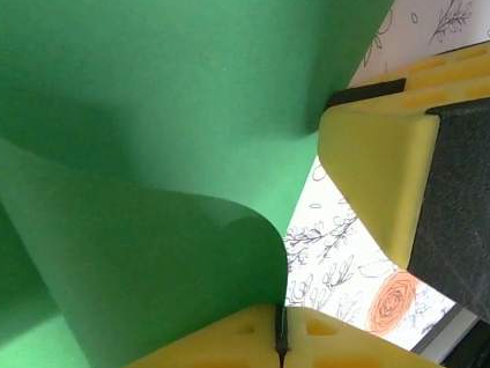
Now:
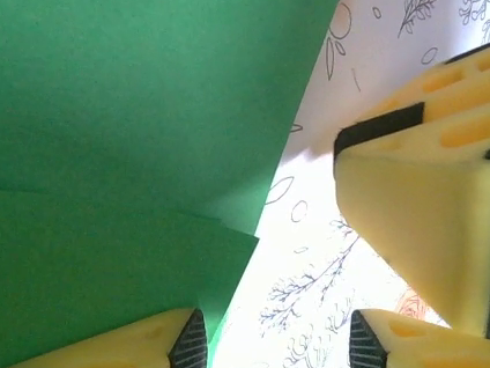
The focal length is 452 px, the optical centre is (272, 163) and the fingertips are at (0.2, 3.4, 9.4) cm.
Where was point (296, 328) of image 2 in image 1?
[299, 273]
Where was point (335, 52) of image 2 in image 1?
[373, 44]
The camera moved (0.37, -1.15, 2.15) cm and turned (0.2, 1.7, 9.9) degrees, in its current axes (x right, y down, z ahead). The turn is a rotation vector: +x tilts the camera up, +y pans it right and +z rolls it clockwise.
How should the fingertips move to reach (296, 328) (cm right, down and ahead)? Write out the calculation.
Match in image 1: (299, 273)
Lens distortion: small
Without the rotation = (299, 273) rotated by (-0.2, -1.7, -9.9) degrees = (304, 269)
Parallax in y = 269 - 328 = -59 px
Pixels from centre = 269 - 163 = 106 px
Depth = (focal length × move down - pixels from centre × move ahead) / parallax = (452 × (-1.15) - 106 × 2.15) / (-59) = (-519.8 - 227.9) / (-59) = -747.7 / (-59) = 12.7 cm
Right of the camera = (x - centre x) × depth / focal length = (296 - 272) × 12.7 / 452 = 0.7 cm
Down from the camera = (y - centre y) × depth / focal length = (328 - 163) × 12.7 / 452 = 4.6 cm
From the fingertips = (right, down, depth) - fingertips = (0.7, 4.6, 12.7) - (0.2, 3.4, 9.4) = (0.5, 1.2, 3.3) cm
Between the fingers? no
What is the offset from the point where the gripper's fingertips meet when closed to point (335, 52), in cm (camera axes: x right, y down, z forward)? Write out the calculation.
Match in image 1: (373, 44)
Lens distortion: small
Without the rotation = (373, 44) rotated by (-0.2, -1.7, -9.9) degrees = (337, 32)
Parallax in y = 32 - 52 = -20 px
Pixels from centre = 32 - 163 = -131 px
Depth = (focal length × move down - pixels from centre × move ahead) / parallax = (452 × (-1.15) - (-131) × 2.15) / (-20) = (-519.8 - (-281.65)) / (-20) = -238.15 / (-20) = 11.9 cm
Right of the camera = (x - centre x) × depth / focal length = (335 - 272) × 11.9 / 452 = 1.7 cm
Down from the camera = (y - centre y) × depth / focal length = (52 - 163) × 11.9 / 452 = -2.9 cm
From the fingertips = (right, down, depth) - fingertips = (1.7, -2.9, 11.9) - (0.2, 3.4, 9.4) = (1.5, -6.3, 2.5) cm
Between the fingers? no
